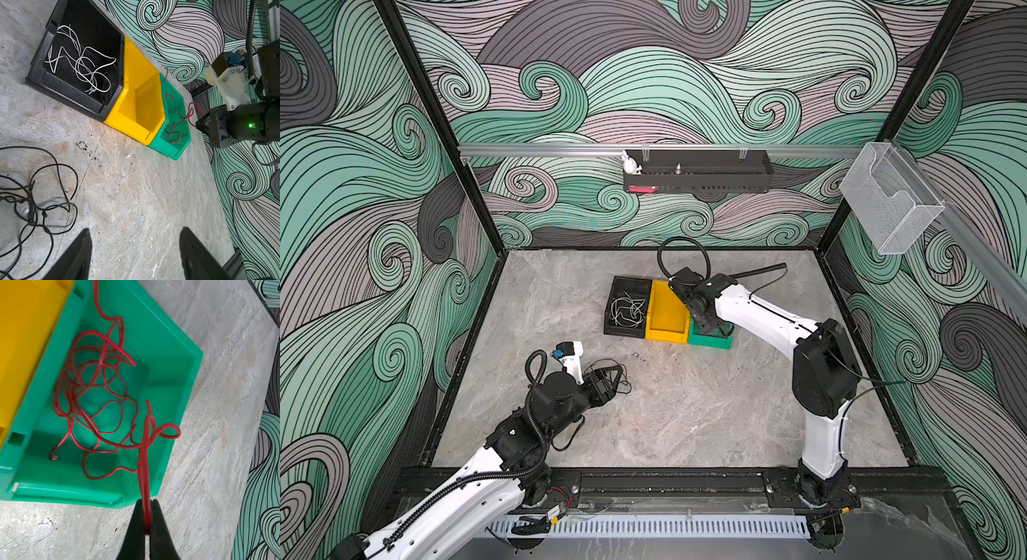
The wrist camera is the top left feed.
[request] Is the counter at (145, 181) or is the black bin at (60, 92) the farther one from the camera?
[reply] The counter
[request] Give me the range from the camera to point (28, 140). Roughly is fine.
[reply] 20 cm
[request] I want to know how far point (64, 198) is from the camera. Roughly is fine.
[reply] 21 cm
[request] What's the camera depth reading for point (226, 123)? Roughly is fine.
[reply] 28 cm
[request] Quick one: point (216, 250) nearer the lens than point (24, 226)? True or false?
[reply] False
